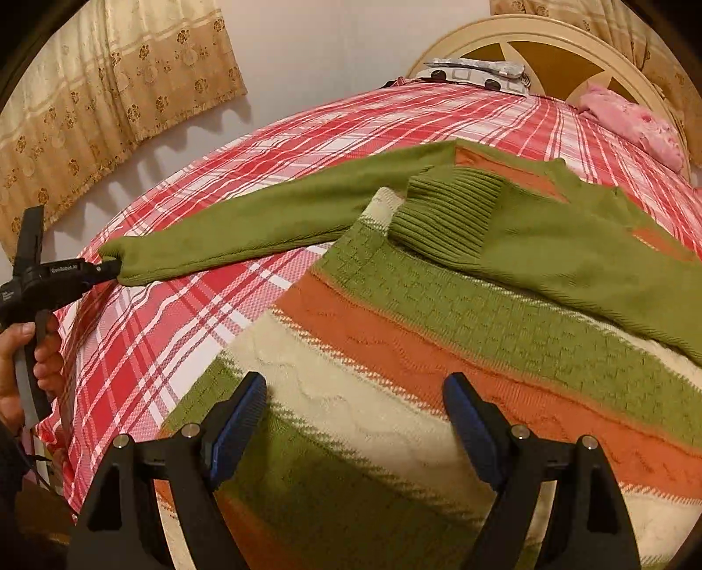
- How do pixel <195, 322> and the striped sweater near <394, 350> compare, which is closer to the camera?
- The striped sweater near <394, 350>
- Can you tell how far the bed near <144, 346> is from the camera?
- Approximately 157 mm
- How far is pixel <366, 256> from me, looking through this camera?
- Approximately 169 mm
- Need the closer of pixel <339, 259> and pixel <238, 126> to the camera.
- Pixel <339, 259>
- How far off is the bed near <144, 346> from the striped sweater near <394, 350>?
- Approximately 182 mm
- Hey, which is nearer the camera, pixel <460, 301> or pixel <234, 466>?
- Pixel <234, 466>
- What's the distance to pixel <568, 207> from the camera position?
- Approximately 160 mm
